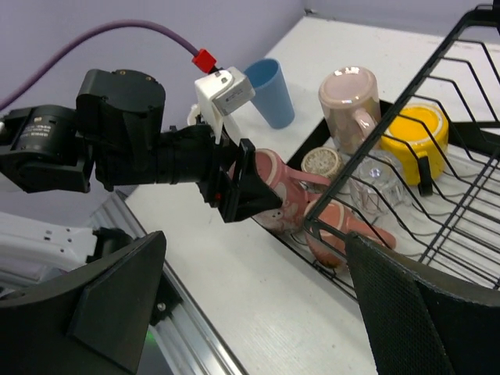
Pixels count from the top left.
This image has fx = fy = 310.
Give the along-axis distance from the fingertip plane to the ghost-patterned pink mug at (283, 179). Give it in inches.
7.4in.
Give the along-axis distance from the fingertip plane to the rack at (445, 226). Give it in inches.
5.4in.
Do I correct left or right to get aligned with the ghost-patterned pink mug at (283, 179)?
Right.
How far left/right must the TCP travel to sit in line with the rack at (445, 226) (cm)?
24.9cm right.
